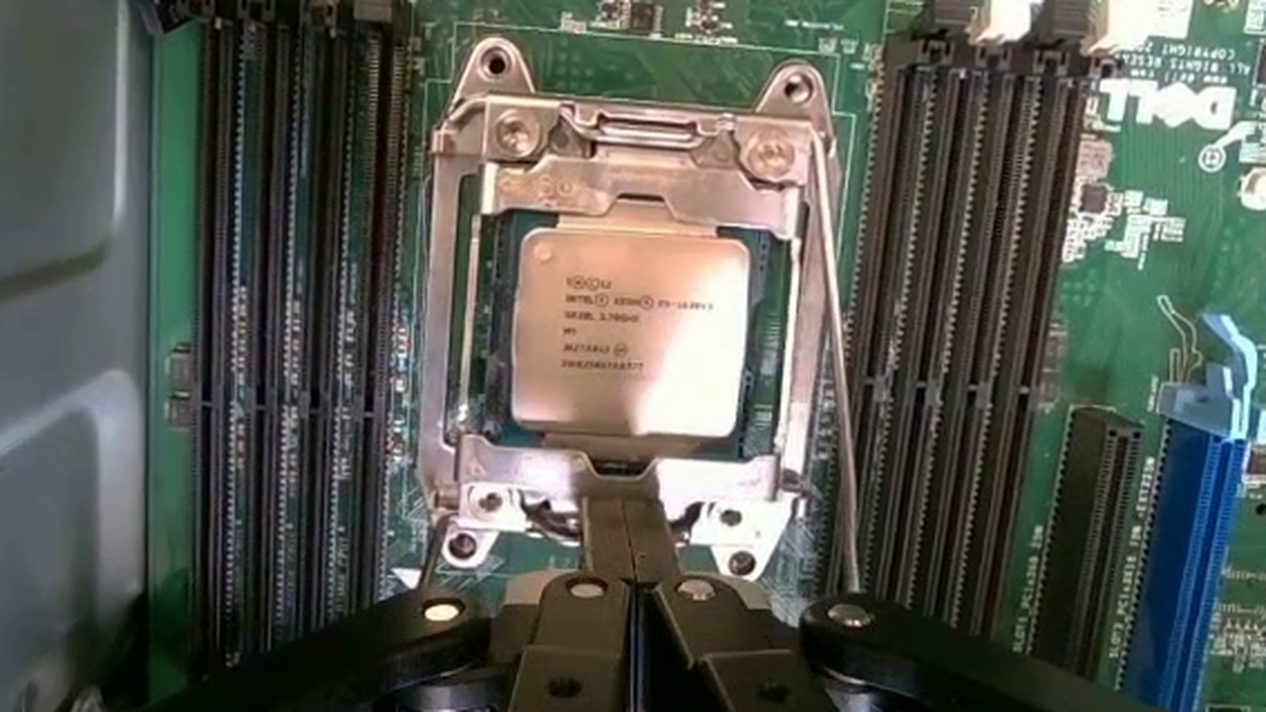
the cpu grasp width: 1.7 inches.
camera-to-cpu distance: 6.3 inches.
